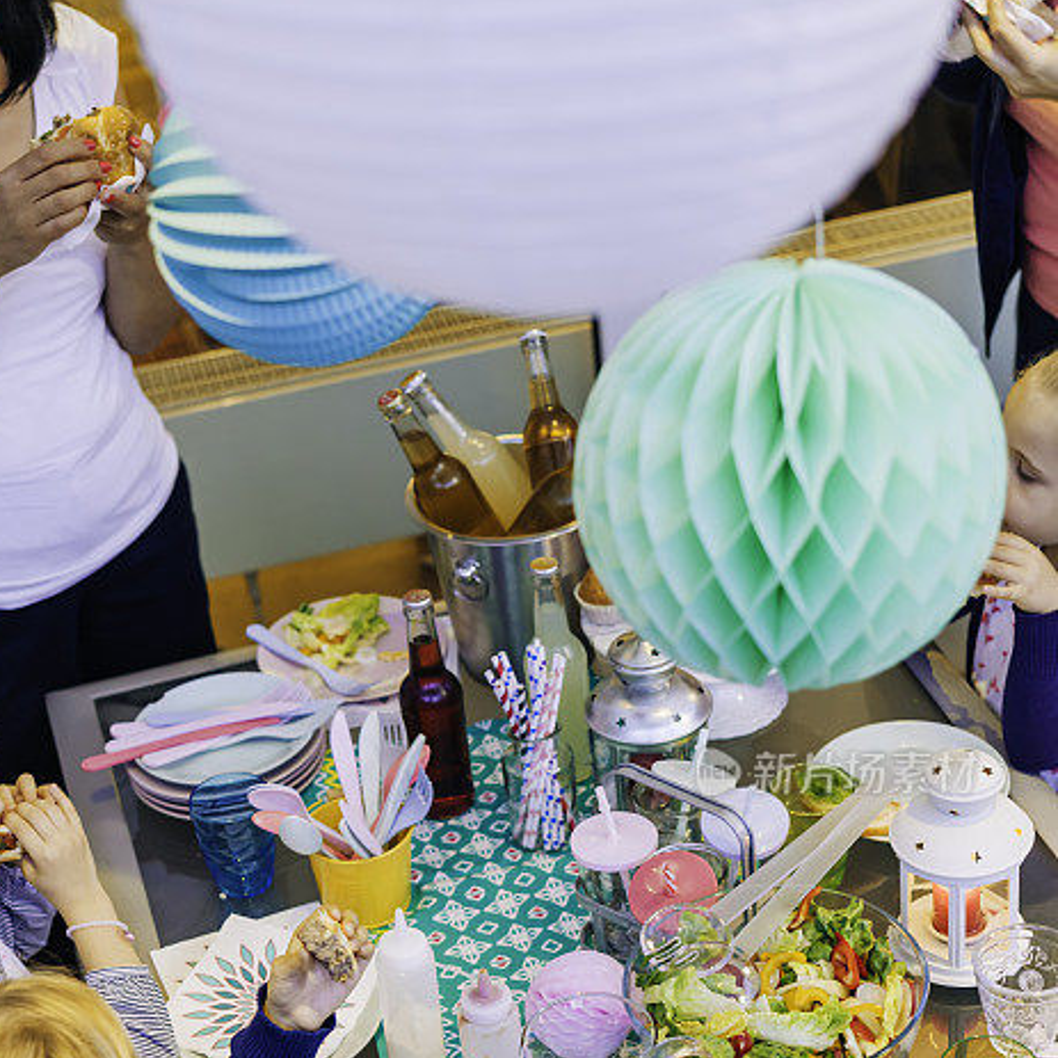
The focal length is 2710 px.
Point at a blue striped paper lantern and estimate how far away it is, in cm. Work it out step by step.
Location: (259, 268)
Edge pixels: (151, 186), (373, 353)
Size in the image = √((373 - 151)² + (353 - 186)²) = 278 px
Real size ≈ 22.7 cm
Distance = focal length · real size / size in the image = 2710 · 22.7 / 278 = 221.3 cm
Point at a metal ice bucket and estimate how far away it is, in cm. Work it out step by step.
Location: (499, 583)
Edge pixels: (481, 682), (501, 437)
Size in the image = √((501 - 481)² + (682 - 437)²) = 246 px
Real size ≈ 25.3 cm
Distance = focal length · real size / size in the image = 2710 · 25.3 / 246 = 278.7 cm
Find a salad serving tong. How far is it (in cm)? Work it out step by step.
Location: (766, 890)
Edge pixels: (654, 972), (883, 800)
Size in the image = √((883 - 654)² + (972 - 800)²) = 286 px
Real size ≈ 25.2 cm
Distance = focal length · real size / size in the image = 2710 · 25.2 / 286 = 238.8 cm
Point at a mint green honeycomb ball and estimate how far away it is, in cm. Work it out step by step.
Location: (791, 474)
Edge pixels: (604, 583), (979, 359)
Size in the image = √((979 - 604)² + (583 - 359)²) = 437 px
Real size ≈ 27.9 cm
Distance = focal length · real size / size in the image = 2710 · 27.9 / 437 = 173.0 cm
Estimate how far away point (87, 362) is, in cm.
301.8
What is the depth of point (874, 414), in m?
1.690
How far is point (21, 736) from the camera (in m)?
3.193
